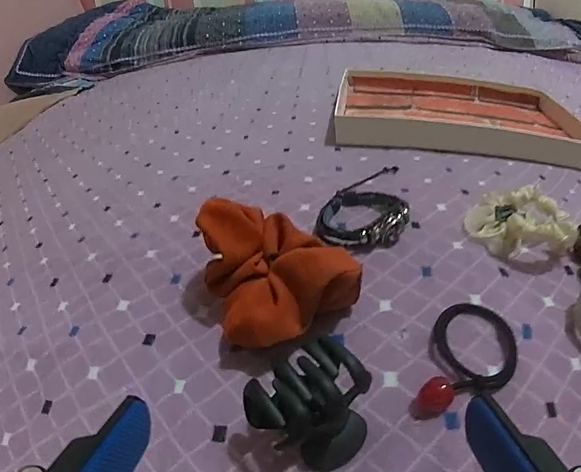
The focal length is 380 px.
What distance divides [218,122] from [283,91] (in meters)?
0.15

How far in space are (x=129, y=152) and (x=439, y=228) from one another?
0.40 m

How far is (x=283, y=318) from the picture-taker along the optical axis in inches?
6.82

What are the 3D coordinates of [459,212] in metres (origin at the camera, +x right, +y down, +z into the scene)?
(0.129, -0.020, 0.274)

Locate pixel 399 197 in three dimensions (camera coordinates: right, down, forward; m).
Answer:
(0.087, -0.032, 0.299)

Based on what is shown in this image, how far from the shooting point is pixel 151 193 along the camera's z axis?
351mm

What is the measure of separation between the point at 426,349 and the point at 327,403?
80 mm

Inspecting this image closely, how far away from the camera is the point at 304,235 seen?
22.5cm

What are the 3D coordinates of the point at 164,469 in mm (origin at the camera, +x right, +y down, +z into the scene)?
(-59, 104, 144)

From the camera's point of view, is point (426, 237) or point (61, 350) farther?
point (426, 237)

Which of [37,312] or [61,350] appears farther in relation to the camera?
[37,312]

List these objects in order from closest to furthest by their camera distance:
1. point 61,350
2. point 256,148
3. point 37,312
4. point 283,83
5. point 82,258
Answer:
point 61,350 < point 37,312 < point 82,258 < point 256,148 < point 283,83

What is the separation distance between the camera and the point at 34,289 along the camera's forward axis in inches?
9.72

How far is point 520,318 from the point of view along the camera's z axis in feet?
0.61

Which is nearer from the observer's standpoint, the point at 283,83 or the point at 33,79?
the point at 283,83

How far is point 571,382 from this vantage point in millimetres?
148

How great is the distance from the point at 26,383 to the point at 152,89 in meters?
0.76

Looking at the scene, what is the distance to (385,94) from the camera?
55.3 centimetres

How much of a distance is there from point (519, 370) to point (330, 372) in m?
0.11

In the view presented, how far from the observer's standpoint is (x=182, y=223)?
29.7 centimetres

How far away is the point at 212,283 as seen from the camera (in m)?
0.20

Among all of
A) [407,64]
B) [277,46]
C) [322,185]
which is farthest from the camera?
[277,46]

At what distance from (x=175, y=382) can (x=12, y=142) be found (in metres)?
0.83
